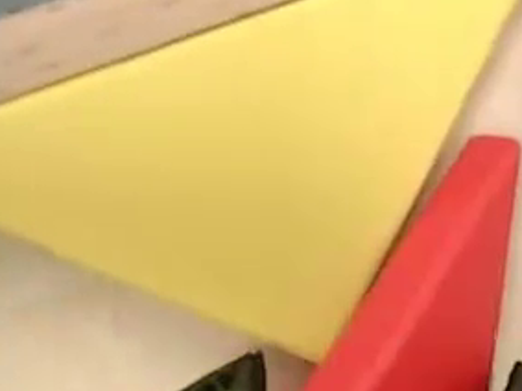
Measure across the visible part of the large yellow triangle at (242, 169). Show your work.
True span ~ 4.8 cm
Opposite edges: (196, 36), (308, 358)
Span in the image = sqrt((308 - 196)**2 + (358 - 36)**2) = 341 px
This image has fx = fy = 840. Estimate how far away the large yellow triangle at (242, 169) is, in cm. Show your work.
Distance from the camera = focal length * true span / span in the image = 840 * 4.8 / 341 = 11.8 cm
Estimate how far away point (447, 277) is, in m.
0.110
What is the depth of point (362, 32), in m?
0.112
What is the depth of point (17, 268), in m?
0.121
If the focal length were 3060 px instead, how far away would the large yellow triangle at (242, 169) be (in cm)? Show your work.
Distance from the camera = focal length * true span / span in the image = 3060 * 4.8 / 341 = 43.1 cm
